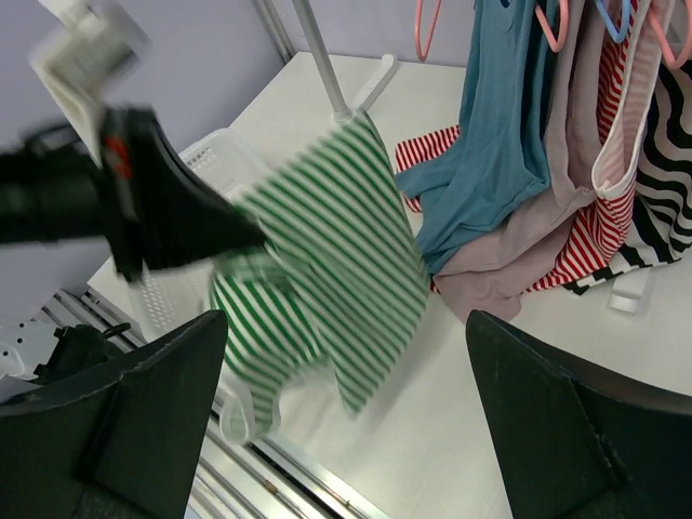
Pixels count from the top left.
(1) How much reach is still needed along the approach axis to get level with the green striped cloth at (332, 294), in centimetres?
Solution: Approx. 11.6cm.
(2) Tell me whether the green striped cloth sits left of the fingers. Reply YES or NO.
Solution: YES.
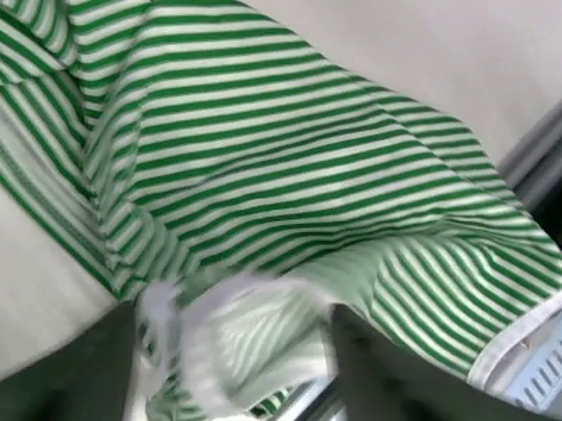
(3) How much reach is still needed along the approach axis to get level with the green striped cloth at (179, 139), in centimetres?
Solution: Approx. 17.2cm.
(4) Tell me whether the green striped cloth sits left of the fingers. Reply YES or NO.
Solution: YES.
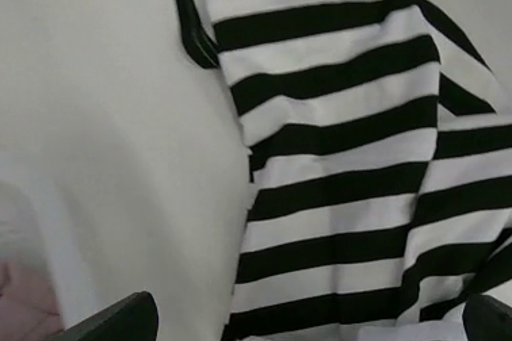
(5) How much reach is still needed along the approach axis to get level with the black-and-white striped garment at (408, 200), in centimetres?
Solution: Approx. 13.8cm.
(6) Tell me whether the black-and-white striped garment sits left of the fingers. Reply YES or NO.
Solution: NO.
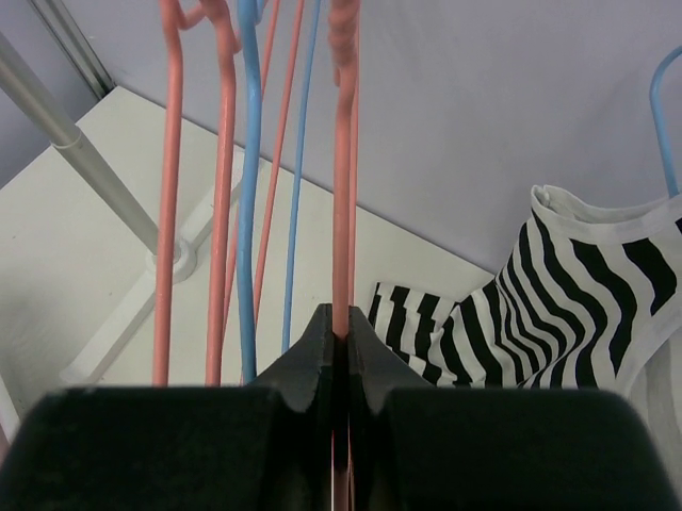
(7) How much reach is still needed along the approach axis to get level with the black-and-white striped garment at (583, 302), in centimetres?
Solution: Approx. 8.8cm.
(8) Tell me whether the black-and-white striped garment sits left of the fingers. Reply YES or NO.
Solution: NO.
